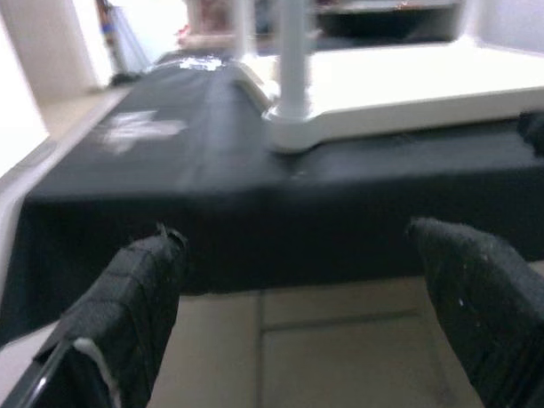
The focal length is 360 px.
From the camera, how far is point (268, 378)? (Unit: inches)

35.7 in.

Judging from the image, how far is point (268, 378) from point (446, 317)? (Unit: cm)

Approximately 91.6 cm.

